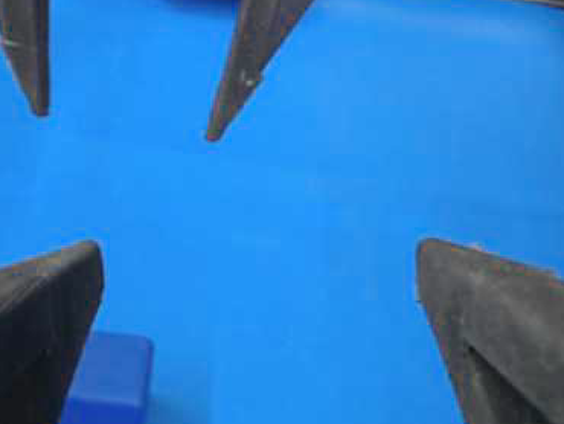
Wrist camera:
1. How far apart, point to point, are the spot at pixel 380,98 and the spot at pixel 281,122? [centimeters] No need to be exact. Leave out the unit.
8
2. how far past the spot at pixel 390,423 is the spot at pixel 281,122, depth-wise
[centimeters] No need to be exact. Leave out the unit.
15
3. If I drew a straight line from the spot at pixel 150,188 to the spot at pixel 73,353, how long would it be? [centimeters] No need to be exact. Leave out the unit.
43
